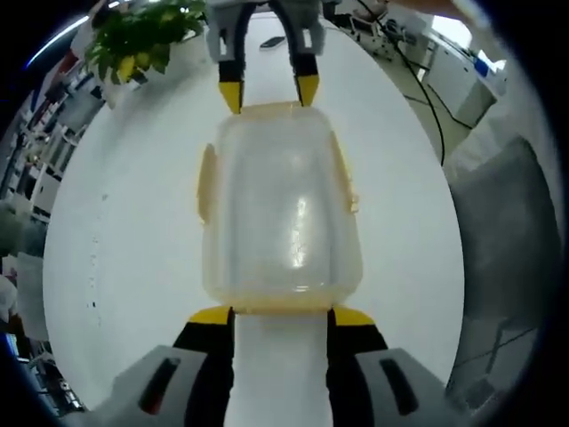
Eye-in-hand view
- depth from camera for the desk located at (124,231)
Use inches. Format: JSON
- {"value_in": 8.5}
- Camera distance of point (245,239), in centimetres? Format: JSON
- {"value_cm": 16.7}
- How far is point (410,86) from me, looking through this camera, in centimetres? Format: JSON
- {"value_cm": 145.8}
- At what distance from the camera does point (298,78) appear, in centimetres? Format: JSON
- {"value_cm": 13.6}
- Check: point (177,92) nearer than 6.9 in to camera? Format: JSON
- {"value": false}
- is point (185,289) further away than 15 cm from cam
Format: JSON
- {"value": true}
